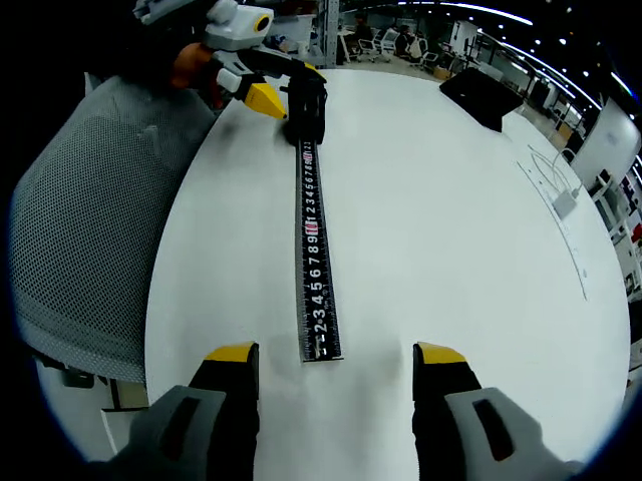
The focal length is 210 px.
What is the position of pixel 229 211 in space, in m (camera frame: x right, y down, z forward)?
(-0.100, -0.035, 0.195)

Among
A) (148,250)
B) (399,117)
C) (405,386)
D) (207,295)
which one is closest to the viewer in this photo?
(405,386)

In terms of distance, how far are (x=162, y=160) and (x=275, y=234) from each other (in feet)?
0.702

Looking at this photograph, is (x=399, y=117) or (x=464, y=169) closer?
(x=464, y=169)

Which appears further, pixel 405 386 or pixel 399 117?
pixel 399 117

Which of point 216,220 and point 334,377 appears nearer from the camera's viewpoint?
point 334,377

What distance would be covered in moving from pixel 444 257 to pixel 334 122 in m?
0.243

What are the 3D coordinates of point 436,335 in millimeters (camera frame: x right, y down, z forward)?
(84, 69, 140)

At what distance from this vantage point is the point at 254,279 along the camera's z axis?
16.2 cm

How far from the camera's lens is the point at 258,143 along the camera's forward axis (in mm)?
253

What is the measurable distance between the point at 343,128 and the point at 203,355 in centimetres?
31.3

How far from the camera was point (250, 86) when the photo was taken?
156 mm

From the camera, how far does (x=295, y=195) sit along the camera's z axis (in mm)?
205

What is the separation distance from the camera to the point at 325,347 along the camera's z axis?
4.92 inches

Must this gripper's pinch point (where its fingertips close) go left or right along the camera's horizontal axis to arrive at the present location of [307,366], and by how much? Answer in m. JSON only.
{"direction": "left", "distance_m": 0.019}

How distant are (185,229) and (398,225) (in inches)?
8.42

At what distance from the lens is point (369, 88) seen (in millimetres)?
375

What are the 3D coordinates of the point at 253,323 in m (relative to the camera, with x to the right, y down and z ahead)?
(-0.056, 0.057, 0.144)

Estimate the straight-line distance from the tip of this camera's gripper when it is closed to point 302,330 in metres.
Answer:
0.029

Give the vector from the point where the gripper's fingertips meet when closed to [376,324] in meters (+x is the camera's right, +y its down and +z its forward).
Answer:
(0.031, -0.005, 0.020)

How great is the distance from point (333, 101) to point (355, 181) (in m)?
0.227

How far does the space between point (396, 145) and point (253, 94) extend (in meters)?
0.190

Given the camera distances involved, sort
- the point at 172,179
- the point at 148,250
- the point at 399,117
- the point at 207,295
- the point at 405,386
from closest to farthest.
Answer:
the point at 405,386, the point at 207,295, the point at 148,250, the point at 172,179, the point at 399,117

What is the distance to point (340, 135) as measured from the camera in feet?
0.856

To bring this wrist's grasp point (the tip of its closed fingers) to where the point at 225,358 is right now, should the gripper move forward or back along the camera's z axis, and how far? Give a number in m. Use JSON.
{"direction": "back", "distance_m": 0.044}

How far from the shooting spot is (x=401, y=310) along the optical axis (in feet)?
0.495

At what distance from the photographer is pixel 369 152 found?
24.2 cm
